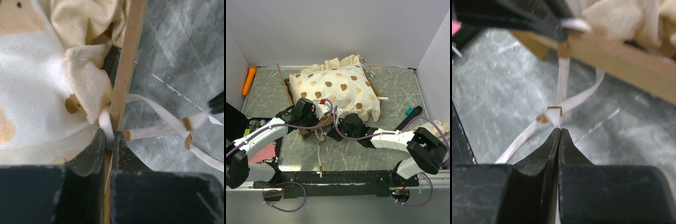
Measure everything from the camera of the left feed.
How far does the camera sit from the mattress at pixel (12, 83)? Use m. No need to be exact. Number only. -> 0.11
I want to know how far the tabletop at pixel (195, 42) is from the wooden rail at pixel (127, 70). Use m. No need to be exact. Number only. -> 0.13
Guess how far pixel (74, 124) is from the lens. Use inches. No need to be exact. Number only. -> 6
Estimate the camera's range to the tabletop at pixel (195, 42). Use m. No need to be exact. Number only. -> 0.21
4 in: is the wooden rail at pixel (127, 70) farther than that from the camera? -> yes
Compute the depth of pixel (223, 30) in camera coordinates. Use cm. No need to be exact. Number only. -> 20
